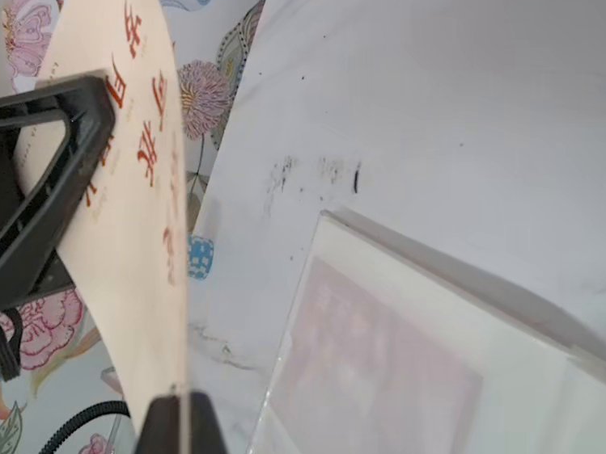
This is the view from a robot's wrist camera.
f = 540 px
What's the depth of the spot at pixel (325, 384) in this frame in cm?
From the viewpoint of this photo, the spot at pixel (325, 384) is 32.7cm away.

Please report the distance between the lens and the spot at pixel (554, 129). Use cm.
Relative to the camera, the spot at pixel (554, 129) sits at a depth of 24.8cm.

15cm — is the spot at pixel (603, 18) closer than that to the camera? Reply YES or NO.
NO

